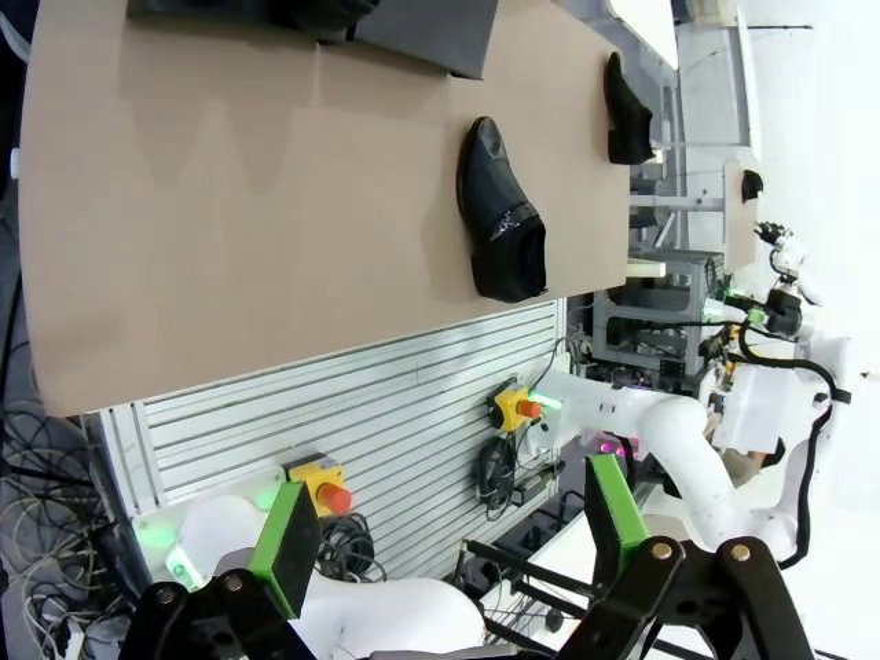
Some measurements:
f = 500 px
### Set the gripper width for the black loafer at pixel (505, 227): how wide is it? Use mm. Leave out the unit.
98

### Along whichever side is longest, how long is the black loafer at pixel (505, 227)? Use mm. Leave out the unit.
270

